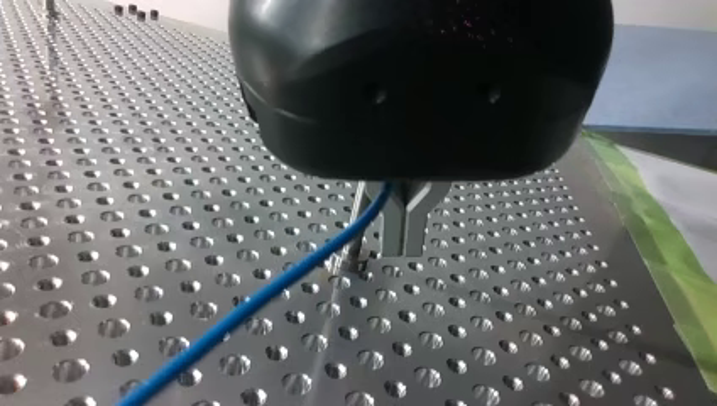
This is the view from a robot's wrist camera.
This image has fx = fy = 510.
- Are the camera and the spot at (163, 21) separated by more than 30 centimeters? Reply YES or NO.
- YES
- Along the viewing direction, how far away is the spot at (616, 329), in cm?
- The depth is 22.7 centimeters.
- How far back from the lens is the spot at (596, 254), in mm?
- Approximately 294 millimeters.
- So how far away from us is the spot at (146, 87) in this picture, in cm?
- It's 38.5 centimeters away.
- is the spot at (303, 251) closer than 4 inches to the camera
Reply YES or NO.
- NO
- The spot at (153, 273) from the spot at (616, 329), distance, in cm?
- Around 19.5 centimeters.
